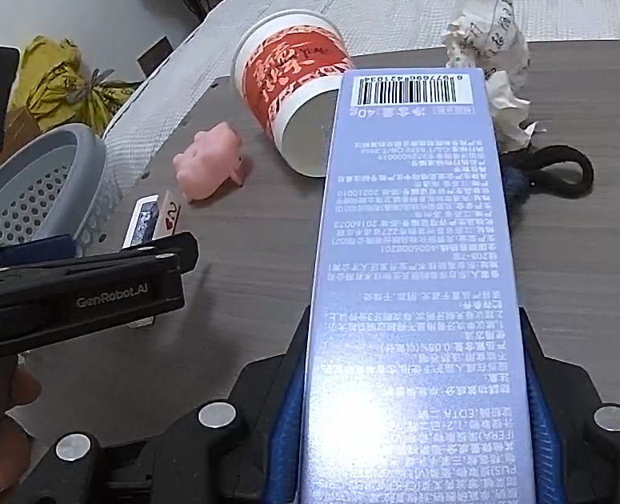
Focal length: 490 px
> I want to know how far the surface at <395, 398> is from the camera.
~3.5 in
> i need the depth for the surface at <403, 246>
~4.2 in
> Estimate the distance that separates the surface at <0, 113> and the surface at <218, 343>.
~5.3 in
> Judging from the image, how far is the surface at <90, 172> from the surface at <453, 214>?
~12.1 in
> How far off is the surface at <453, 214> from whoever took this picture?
~4.3 in
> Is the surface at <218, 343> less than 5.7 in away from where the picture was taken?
no
